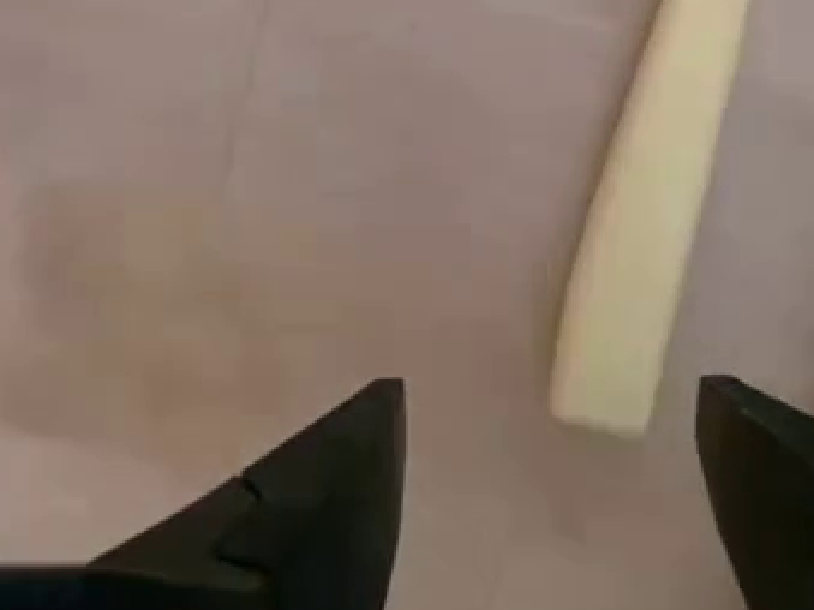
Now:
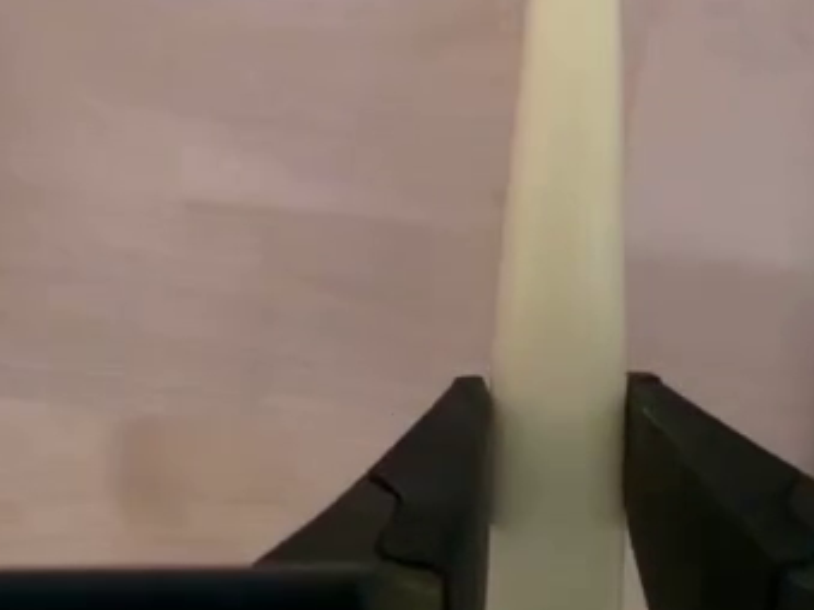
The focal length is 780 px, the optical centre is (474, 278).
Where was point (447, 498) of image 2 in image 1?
on the gripper
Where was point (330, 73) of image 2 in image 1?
out of view
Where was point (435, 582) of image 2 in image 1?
on the gripper
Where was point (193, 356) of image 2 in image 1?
[146, 113]
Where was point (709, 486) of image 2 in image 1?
on the gripper
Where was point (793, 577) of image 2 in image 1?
on the gripper
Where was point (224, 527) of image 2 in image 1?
[160, 331]
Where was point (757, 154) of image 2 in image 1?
out of view
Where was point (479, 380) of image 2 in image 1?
on the gripper
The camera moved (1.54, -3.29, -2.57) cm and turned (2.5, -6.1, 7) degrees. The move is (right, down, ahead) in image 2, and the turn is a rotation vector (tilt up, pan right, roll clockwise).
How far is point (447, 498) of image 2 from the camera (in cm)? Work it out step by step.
In image 1: it moves with the camera, so can't triangulate
Depth ≈ 7.0 cm
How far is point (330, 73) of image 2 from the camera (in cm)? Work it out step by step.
In image 1: out of view, so can't triangulate
Depth ≈ 15.9 cm
